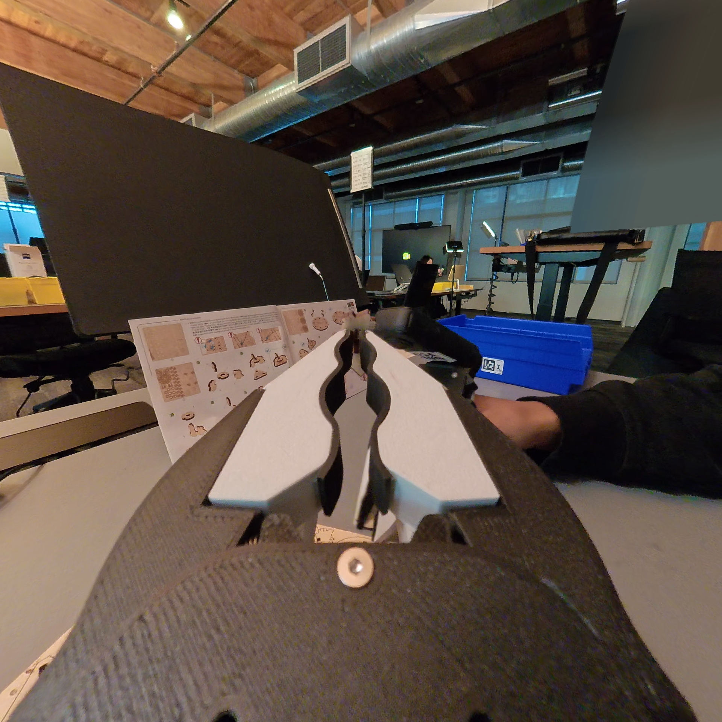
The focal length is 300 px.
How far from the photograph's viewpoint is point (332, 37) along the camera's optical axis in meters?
2.546

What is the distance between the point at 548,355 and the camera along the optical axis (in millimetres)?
535

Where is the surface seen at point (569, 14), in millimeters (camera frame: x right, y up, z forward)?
(1860, 3097, 2707)

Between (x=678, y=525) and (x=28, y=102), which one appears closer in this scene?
(x=678, y=525)

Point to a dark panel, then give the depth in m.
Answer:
[176, 219], 0.387 m

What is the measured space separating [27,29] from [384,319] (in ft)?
19.548

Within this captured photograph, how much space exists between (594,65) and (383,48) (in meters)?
2.526

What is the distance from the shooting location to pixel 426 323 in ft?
0.790

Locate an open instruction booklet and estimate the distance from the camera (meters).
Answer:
(219, 367), 0.371 meters

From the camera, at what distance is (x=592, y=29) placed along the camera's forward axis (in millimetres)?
2866

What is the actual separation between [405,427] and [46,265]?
2228mm

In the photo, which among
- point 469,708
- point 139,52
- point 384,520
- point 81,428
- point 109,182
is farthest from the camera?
point 139,52

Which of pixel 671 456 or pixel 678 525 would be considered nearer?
pixel 678 525

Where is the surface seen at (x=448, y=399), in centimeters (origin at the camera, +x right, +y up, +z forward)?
(2.6, -1.2, 9.2)

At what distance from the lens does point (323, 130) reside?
4.770 metres

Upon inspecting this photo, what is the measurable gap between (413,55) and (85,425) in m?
3.327

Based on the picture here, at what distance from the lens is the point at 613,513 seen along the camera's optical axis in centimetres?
27.3

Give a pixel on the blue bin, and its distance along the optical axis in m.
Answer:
(539, 351), 0.541 m

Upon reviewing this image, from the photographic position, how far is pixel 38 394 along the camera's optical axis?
2.178 m

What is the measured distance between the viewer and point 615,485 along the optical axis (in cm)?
31.0
